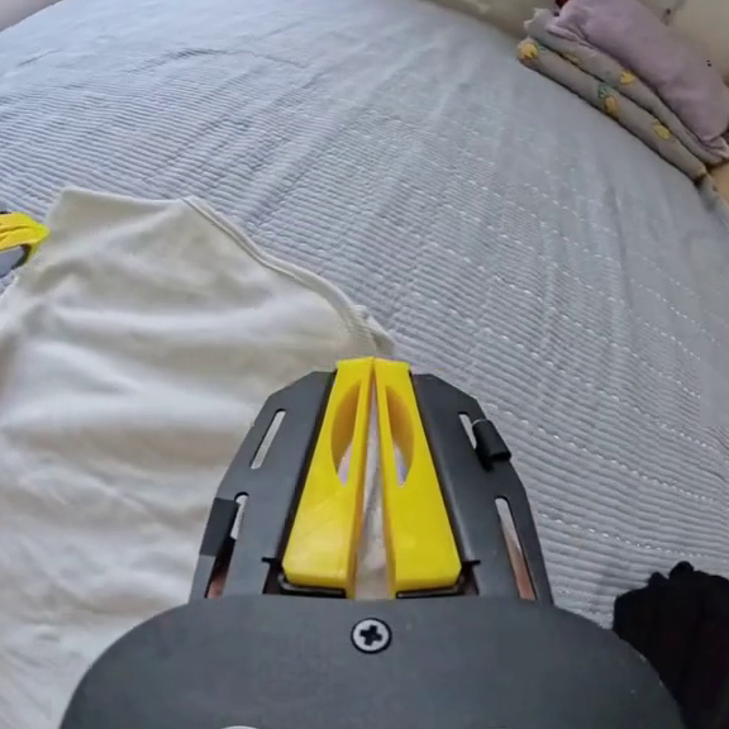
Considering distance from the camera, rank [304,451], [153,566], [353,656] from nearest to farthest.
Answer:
[353,656], [304,451], [153,566]

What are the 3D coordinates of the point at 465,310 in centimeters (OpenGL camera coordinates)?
(8.2, 4.4, -27.9)

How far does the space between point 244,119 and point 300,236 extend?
0.645 ft

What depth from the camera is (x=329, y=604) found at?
49 millimetres

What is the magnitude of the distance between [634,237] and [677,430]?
29.2 centimetres

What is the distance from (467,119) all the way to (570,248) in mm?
251

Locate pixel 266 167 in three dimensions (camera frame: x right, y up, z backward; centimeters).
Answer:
(-9.6, 18.8, -30.5)

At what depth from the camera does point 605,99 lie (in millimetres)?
615

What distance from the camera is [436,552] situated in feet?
0.203

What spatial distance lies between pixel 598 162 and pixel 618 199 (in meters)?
0.101

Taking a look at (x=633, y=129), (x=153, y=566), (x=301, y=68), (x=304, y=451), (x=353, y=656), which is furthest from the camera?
(x=633, y=129)

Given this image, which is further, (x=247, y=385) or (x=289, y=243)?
(x=289, y=243)

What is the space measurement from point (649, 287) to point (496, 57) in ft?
2.295

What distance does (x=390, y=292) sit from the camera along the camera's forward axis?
27.1 centimetres

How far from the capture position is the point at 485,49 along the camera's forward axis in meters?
0.643

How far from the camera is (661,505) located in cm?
24.2

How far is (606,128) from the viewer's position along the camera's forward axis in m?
0.598

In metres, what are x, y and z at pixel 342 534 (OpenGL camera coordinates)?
(-0.005, -0.034, -0.066)

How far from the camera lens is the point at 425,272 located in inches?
11.30

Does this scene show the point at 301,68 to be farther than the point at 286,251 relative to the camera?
Yes

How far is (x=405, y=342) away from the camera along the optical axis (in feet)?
0.838

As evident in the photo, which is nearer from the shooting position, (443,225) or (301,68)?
(443,225)

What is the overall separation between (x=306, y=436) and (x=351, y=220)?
0.253 meters
